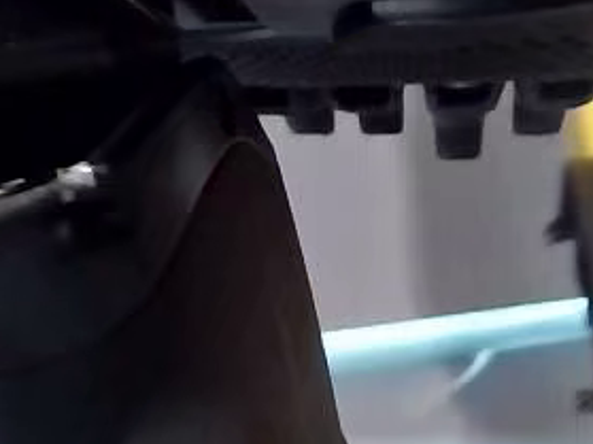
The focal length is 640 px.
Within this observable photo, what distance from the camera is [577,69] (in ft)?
0.254

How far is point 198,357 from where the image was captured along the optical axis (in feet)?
0.211

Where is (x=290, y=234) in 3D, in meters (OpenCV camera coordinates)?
(-0.001, 0.002, 0.081)

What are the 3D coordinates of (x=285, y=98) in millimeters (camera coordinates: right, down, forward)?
(-1, -19, 99)

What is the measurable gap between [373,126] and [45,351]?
0.234ft

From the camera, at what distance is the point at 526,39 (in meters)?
0.069

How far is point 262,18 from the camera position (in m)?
0.066

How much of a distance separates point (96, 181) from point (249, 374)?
0.089ft

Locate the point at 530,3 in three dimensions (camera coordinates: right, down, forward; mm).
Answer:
(23, -22, 61)

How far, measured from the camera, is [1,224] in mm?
56

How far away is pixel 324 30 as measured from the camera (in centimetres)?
6.9

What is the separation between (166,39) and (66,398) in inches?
1.38

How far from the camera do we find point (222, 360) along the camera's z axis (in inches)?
2.63

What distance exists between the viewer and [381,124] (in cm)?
11.2

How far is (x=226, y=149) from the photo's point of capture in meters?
0.069
